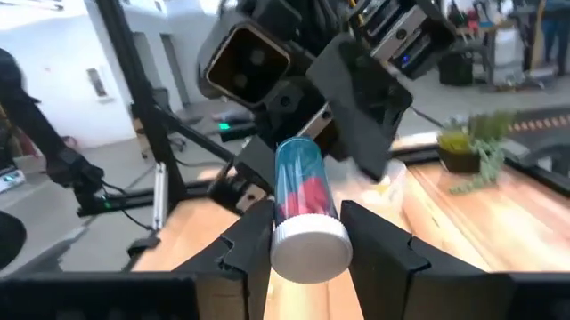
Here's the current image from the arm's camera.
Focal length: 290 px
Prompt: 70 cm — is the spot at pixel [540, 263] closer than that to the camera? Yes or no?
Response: Yes.

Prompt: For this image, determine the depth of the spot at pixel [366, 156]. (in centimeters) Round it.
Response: ~14 cm.

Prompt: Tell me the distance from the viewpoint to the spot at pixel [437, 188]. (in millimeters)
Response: ~552 mm.

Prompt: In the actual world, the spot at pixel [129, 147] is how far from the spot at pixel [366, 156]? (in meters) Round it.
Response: ~4.93 m.

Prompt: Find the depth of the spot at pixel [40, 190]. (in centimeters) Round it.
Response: ~376 cm.

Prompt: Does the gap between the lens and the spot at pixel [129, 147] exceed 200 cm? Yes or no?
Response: Yes.

